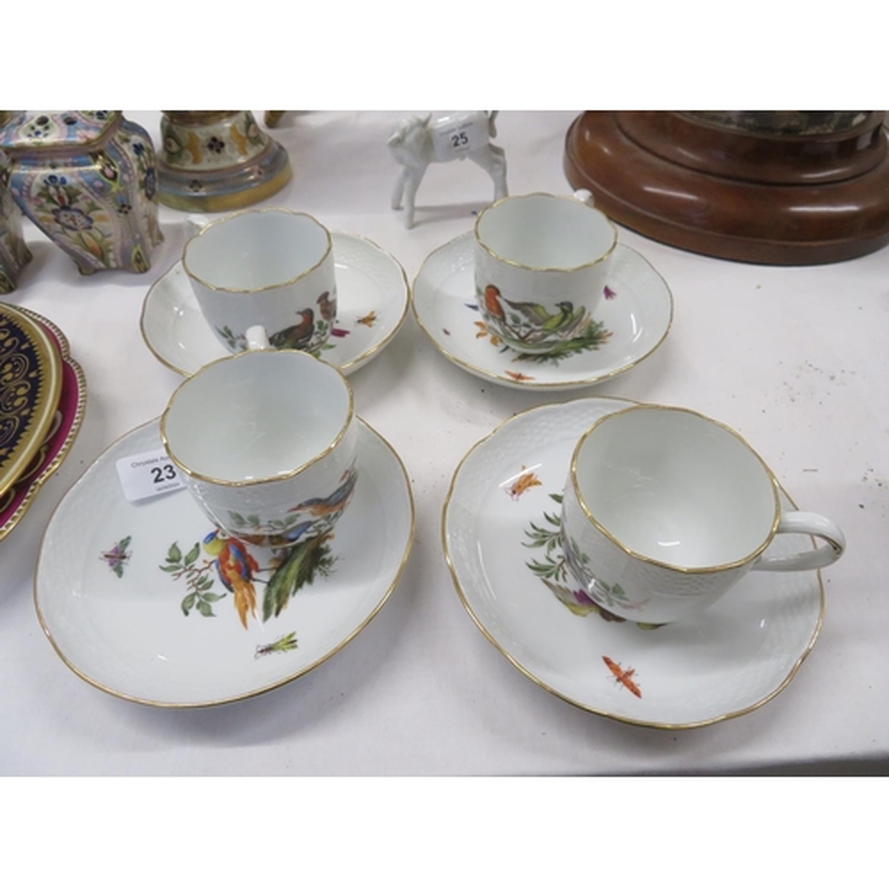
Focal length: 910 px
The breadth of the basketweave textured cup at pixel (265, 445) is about 8 centimetres.
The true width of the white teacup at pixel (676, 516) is 8 centimetres.
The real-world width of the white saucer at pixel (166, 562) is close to 13 centimetres.
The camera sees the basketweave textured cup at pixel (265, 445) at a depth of 37 centimetres.
